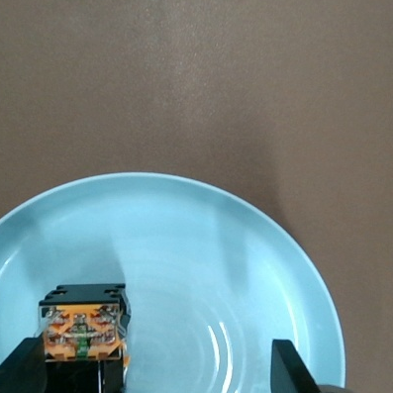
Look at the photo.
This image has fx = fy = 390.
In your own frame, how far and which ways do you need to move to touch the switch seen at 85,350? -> Looks like 2.9 cm left, 0.8 cm up and 0.7 cm back.
